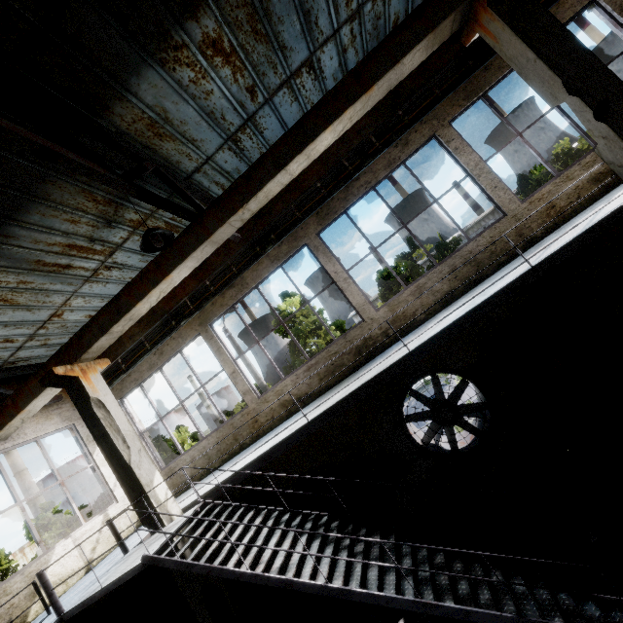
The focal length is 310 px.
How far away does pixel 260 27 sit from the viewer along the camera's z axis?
16.1ft

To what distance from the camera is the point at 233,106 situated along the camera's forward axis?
5812 millimetres

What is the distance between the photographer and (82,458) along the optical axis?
5744 centimetres

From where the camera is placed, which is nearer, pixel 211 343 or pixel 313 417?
pixel 313 417

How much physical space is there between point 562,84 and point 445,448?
293 inches

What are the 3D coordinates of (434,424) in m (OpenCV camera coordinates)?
(3.03, 2.79, 7.65)

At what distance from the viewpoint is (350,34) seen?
6066 millimetres

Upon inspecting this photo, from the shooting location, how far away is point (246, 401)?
8.87 meters

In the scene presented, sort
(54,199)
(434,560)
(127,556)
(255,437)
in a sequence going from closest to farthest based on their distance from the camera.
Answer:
(434,560) → (54,199) → (127,556) → (255,437)

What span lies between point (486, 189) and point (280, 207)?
5.09 metres

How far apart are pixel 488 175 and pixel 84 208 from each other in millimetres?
8534

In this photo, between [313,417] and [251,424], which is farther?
[251,424]

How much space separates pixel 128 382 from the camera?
9875 mm

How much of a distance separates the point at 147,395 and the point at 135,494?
4.15 meters

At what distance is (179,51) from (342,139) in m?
4.56

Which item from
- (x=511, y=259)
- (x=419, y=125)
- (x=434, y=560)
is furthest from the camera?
(x=419, y=125)

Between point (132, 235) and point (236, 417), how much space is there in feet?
17.9

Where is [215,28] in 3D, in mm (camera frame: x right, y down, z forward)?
(-1400, -4128, 4547)

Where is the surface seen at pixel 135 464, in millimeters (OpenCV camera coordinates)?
(-3521, 3072, 6242)

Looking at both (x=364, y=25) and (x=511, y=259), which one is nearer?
(x=364, y=25)

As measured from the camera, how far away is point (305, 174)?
837 cm

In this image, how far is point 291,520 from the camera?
8.58 metres

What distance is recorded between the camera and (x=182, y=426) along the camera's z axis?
45.2 m
